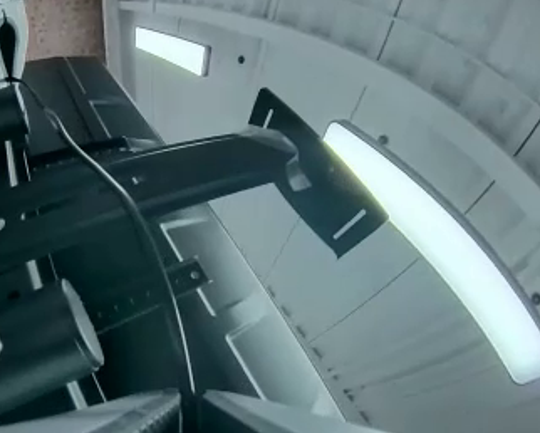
Question: Give me the depth of the spot at (423,299).
Answer: 1.35 m

Question: The spot at (124,49) is how far from the camera?
Answer: 2.76 m

Question: How much distance separates the camera from the spot at (317,220)?
Answer: 0.38 m

Question: From this vantage point, how far off is the spot at (257,81)?
Answer: 1.75 m

Question: Range to the spot at (269,339)?
Answer: 0.28 m

Question: Looking at this photo, what's the depth of the spot at (378,366)?
Answer: 1.62 m

